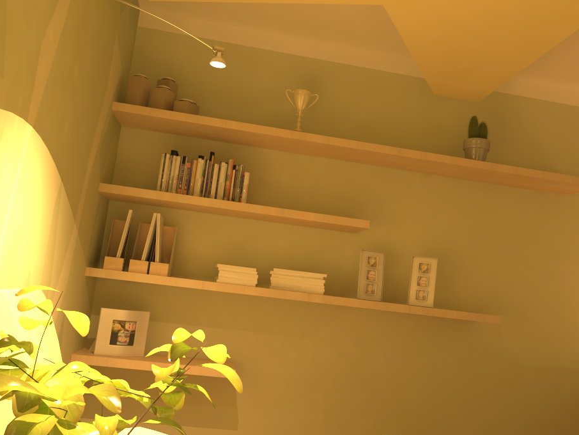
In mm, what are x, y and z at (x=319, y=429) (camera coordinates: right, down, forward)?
(159, 1134, 3017)

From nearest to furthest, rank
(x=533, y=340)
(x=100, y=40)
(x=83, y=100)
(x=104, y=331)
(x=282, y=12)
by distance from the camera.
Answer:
(x=83, y=100) → (x=100, y=40) → (x=104, y=331) → (x=282, y=12) → (x=533, y=340)

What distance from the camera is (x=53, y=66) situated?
1809 mm

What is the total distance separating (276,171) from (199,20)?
941 millimetres

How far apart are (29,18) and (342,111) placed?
6.41 ft

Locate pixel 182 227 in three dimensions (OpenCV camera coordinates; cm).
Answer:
(-57, 5, 303)

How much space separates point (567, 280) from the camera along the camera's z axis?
331cm

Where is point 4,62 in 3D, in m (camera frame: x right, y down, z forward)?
(-0.71, -0.38, 1.43)

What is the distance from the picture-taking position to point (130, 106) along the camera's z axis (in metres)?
2.77

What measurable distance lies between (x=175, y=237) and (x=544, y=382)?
2.25m

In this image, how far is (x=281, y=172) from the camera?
314 cm

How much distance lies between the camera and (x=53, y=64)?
1.81 meters

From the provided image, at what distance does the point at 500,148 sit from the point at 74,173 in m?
2.38

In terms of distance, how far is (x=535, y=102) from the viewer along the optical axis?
3.41 meters

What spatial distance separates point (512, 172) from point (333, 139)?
0.99 meters

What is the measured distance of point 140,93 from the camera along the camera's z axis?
282 centimetres

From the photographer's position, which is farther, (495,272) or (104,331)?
(495,272)

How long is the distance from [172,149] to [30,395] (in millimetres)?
2469

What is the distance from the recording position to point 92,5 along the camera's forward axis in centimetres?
217

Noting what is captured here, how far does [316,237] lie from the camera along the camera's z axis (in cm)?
313

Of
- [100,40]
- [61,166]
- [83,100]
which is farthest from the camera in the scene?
[100,40]

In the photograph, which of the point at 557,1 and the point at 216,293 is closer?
the point at 557,1
